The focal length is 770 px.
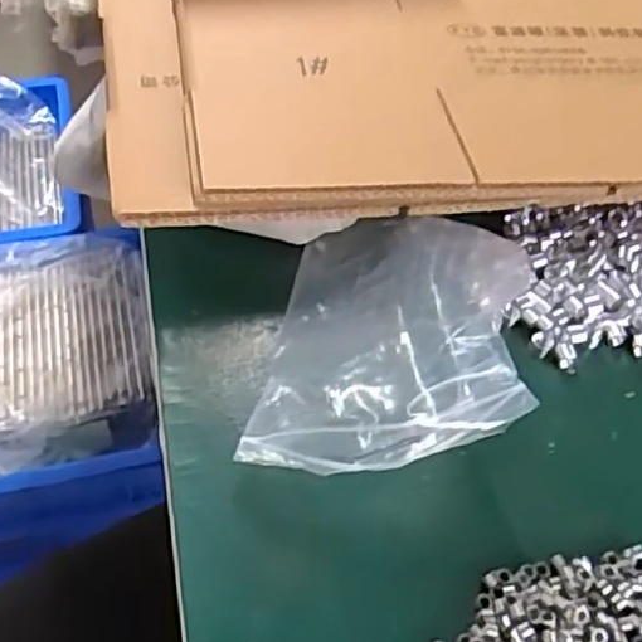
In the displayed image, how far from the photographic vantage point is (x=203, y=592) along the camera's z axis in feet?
1.21

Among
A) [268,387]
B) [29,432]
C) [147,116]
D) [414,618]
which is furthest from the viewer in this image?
[29,432]

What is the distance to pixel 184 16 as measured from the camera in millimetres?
532

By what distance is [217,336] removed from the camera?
1.493ft

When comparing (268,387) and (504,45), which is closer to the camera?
(268,387)

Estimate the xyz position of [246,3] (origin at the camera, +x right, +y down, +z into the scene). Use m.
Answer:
(-0.055, -0.234, 0.541)

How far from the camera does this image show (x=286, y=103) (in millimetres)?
500

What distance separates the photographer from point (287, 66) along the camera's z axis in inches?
20.31

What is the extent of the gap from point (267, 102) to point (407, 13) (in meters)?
0.14

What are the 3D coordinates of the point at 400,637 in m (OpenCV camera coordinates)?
(0.034, 0.139, 0.365)

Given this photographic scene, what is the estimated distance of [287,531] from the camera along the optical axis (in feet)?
1.28

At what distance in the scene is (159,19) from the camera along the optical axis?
53.2 centimetres

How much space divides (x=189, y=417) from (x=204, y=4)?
0.31 meters

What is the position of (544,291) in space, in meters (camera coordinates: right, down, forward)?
(0.135, -0.019, 0.481)

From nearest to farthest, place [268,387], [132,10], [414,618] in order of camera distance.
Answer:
[414,618] → [268,387] → [132,10]

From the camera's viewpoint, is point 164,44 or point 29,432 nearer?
point 164,44

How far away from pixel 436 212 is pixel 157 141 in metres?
0.18

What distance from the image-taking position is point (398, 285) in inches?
17.27

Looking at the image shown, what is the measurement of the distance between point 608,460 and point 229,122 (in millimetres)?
300

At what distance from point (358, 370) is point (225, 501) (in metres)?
0.09

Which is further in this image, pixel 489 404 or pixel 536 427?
pixel 536 427

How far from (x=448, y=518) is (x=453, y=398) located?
0.215ft

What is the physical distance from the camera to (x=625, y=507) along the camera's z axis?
410 millimetres
